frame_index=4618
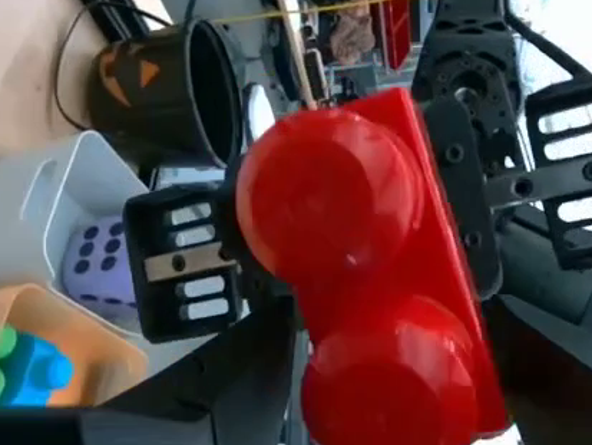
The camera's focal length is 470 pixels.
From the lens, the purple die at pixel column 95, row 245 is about 47.4 cm away.
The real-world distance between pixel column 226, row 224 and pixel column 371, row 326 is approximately 10.8 cm.
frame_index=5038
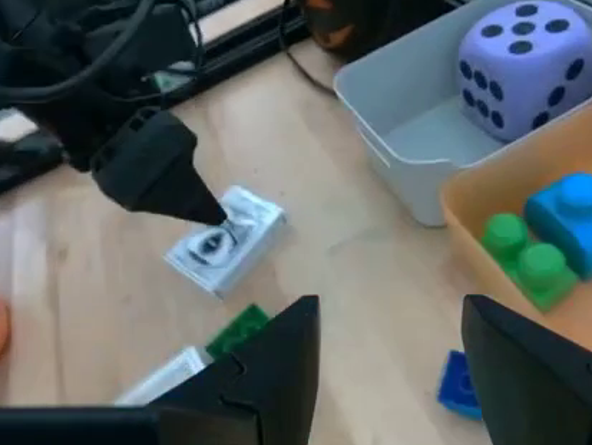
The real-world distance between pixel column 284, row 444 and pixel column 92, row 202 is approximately 49.7 cm.
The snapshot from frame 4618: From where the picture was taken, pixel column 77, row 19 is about 54.3 cm away.
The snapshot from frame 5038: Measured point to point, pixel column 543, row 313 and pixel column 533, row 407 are 24.5 cm apart.
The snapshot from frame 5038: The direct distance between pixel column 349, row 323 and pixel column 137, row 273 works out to 20.8 cm.
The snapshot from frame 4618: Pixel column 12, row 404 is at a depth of 36.6 cm.
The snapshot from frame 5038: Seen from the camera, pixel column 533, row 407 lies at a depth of 6.8 cm.
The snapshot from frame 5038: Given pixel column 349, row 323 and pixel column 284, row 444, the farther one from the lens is pixel column 349, row 323.
